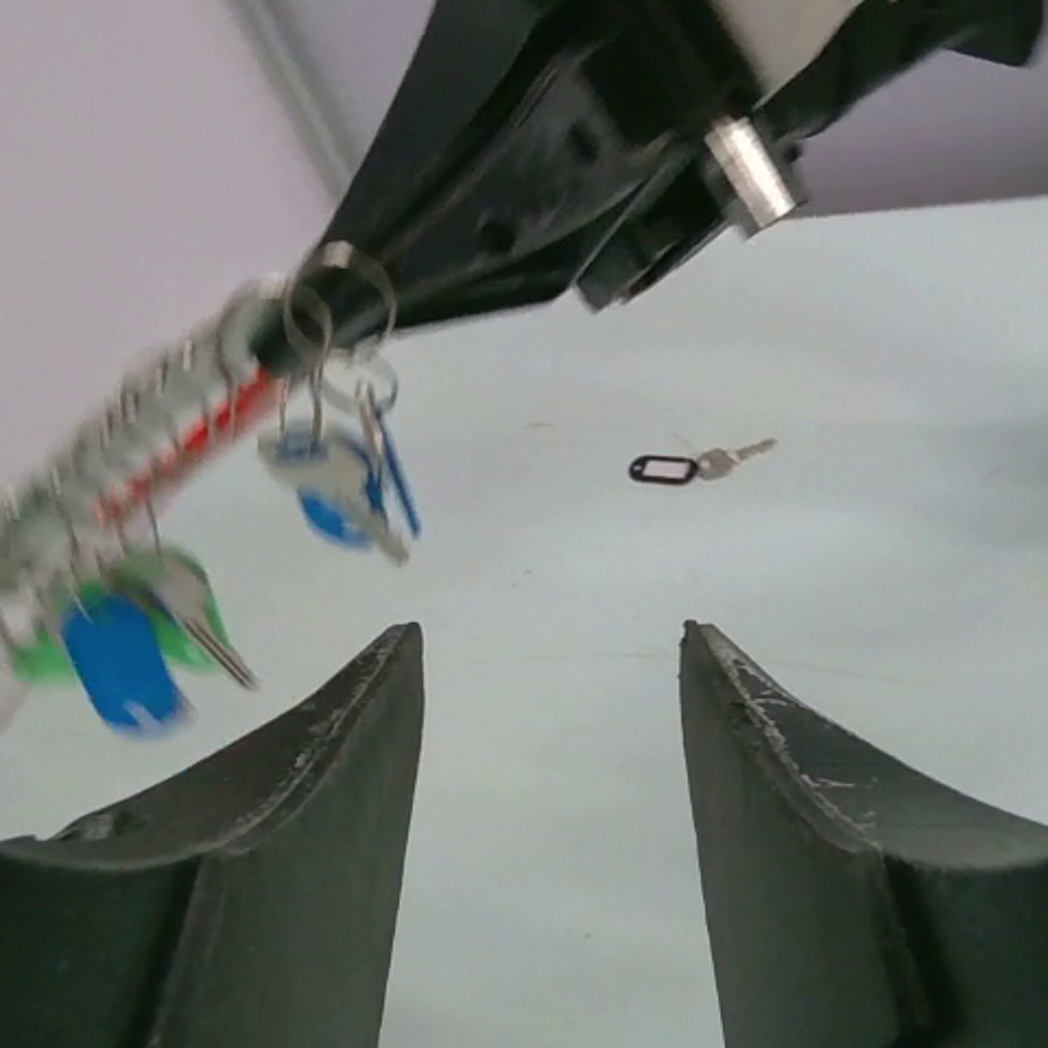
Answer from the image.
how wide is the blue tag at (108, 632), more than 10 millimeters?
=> yes
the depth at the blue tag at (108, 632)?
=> 232 millimeters, roughly.
